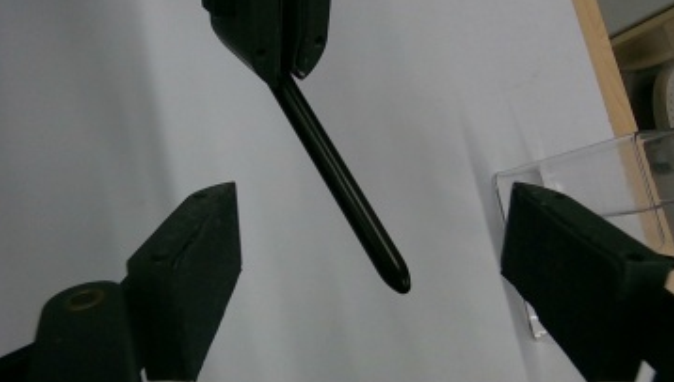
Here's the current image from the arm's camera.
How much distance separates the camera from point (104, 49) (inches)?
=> 7.9 in
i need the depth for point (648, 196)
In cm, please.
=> 22.1 cm
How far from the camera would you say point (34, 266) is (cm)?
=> 17.2 cm
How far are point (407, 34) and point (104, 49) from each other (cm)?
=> 20.1 cm
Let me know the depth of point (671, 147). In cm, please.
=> 25.4 cm
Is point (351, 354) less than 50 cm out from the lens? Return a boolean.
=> true
